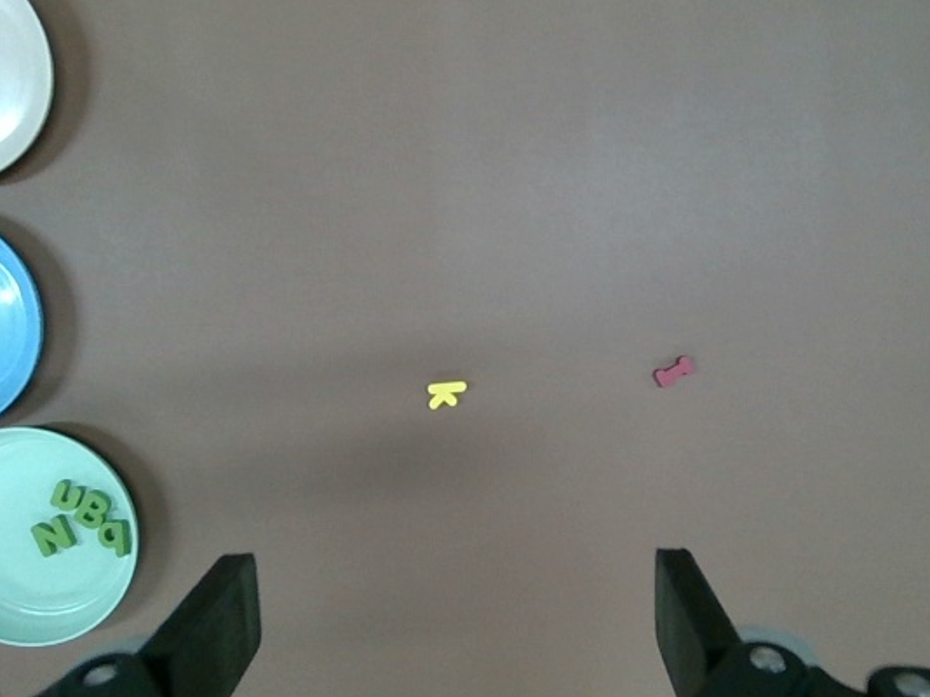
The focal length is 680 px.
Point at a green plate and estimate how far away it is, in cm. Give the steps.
Position in the image: (14, 595)
Endpoints: (40, 429), (40, 645)
Span in the image = 645 - 429 = 216 px
Actual span ≈ 19.6 cm
Distance from the camera = focal length × actual span / span in the image = 680 × 19.6 / 216 = 61.7 cm
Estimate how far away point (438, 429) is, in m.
0.60
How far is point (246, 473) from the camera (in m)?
0.60
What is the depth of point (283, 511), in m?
0.61
